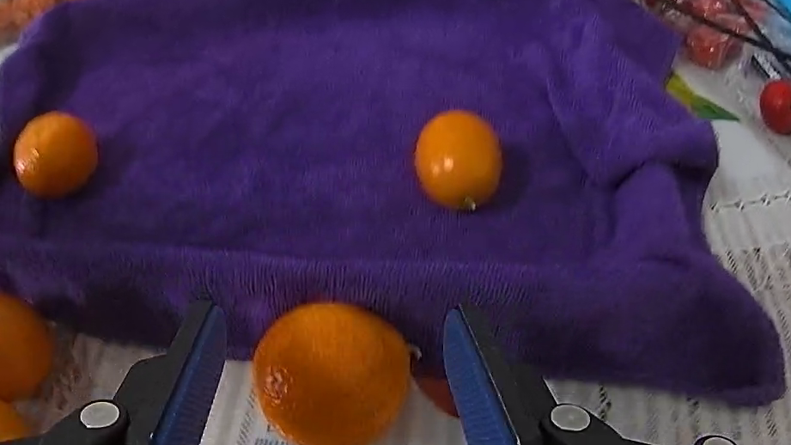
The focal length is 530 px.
The small orange at column 460, row 148 has a width of 3.1 cm.
Of the big orange at column 331, row 368 and the purple towel at column 255, row 112, the camera is farther from the purple towel.
